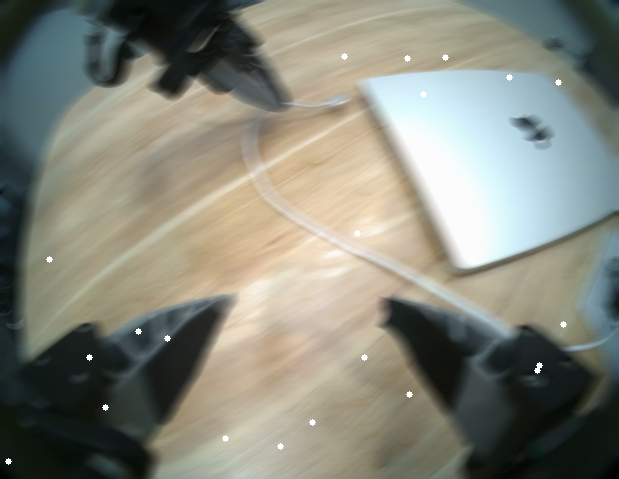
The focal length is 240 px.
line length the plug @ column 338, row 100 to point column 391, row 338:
226 millimeters.
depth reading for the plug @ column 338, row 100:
235 millimeters.
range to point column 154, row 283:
180 millimeters.
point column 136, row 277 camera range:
184 millimeters.
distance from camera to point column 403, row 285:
160 millimeters.
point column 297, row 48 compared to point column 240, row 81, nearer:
Point column 240, row 81.
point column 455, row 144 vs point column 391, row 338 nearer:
Point column 391, row 338.
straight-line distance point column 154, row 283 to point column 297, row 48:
367 millimeters.
